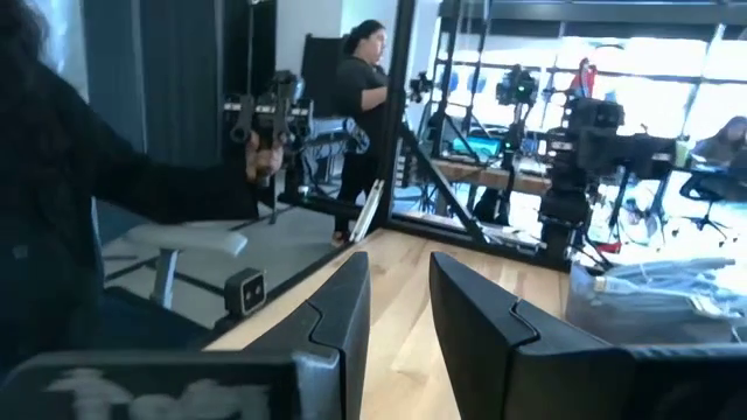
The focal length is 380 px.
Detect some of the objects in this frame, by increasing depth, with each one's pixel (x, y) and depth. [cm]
- wooden desk: [406, 377]; 40.4 cm
- clear plastic bag: [703, 300]; 43.2 cm
- wooden desk: [454, 172]; 187.2 cm
- office chair: [693, 189]; 373.0 cm

